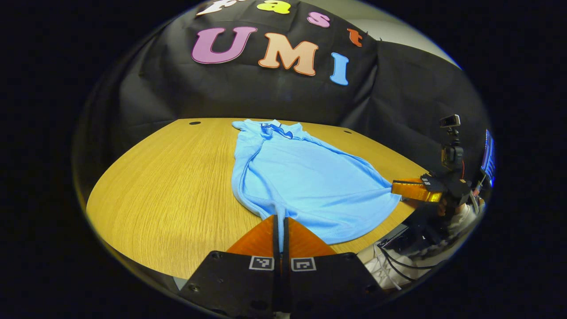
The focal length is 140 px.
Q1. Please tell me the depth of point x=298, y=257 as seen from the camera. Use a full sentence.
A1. The range from the camera to point x=298, y=257 is 2.9 in.

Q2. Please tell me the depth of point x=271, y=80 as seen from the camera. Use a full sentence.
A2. The range from the camera to point x=271, y=80 is 23.8 in.

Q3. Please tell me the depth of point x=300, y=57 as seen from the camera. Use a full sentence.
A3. The range from the camera to point x=300, y=57 is 21.9 in.

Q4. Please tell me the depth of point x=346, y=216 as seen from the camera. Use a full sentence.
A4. The range from the camera to point x=346, y=216 is 6.4 in.

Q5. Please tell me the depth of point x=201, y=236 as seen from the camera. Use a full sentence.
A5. The range from the camera to point x=201, y=236 is 4.3 in.

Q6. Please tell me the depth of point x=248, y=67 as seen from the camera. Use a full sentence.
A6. The range from the camera to point x=248, y=67 is 20.7 in.

